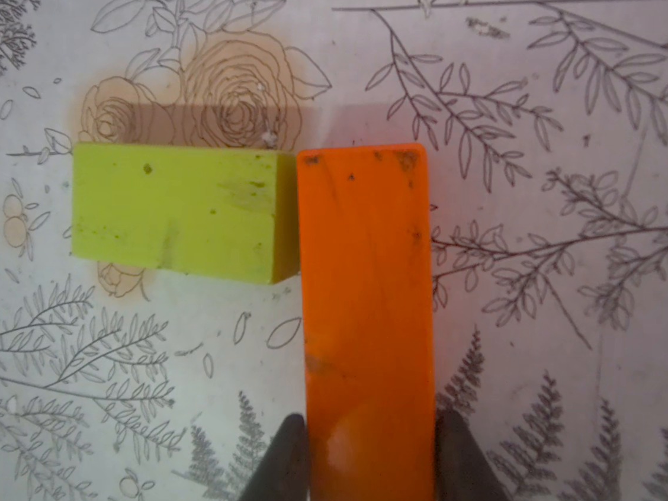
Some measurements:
**Quick sanity check: is the lime block located at column 177, row 211 closer than 100 mm to the end effector tips?**
yes

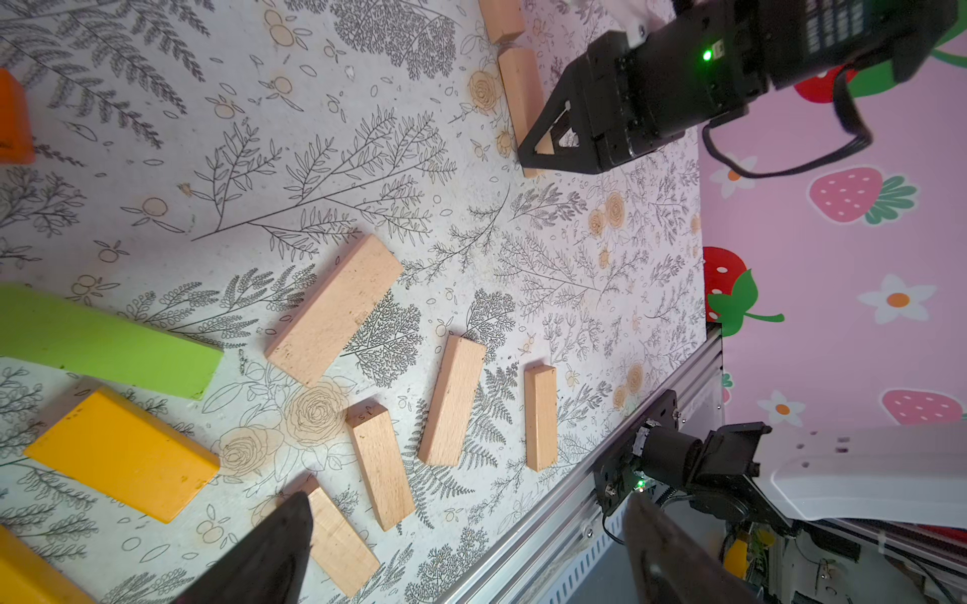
**Quick sanity check: is the yellow painted bar located at column 120, row 454 closer than 300 mm to the end effector tips?**
yes

